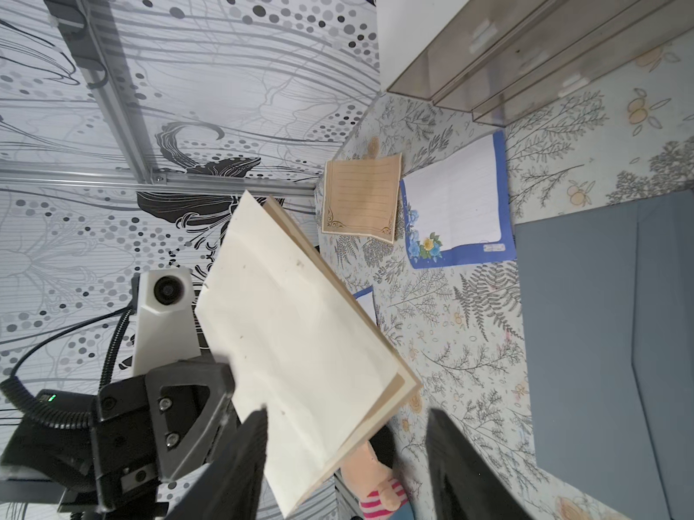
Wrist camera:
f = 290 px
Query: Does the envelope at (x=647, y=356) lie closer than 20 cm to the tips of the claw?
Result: No.
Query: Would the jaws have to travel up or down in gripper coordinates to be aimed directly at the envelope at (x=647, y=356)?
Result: Down.
